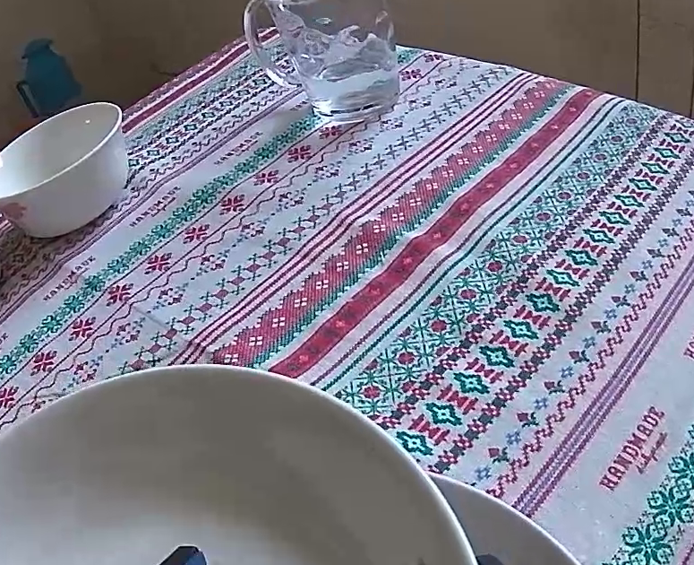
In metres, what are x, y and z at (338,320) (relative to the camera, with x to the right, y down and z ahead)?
(-0.004, 0.017, 0.302)

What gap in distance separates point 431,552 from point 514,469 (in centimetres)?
11.2

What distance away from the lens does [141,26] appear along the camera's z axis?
1.695 m

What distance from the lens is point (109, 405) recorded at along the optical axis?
0.554 ft

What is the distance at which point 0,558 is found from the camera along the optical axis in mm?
153

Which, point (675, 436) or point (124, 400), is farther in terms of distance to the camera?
point (675, 436)

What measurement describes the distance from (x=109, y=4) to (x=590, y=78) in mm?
1397

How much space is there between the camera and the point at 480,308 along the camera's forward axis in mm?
288

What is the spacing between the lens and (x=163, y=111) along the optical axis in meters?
0.527

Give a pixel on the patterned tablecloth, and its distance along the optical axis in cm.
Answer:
[538, 263], 30.0 cm

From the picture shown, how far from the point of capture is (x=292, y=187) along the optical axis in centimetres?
39.0

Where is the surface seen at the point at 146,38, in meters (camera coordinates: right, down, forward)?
(-0.544, -0.700, 1.723)

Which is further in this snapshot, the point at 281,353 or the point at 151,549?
the point at 281,353

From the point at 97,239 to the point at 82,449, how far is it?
0.866 feet

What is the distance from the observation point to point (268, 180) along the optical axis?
402 mm

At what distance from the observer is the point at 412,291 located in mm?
306

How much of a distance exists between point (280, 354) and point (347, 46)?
8.23 inches

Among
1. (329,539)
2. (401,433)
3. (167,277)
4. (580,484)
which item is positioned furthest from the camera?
(167,277)

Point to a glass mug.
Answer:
(332, 37)
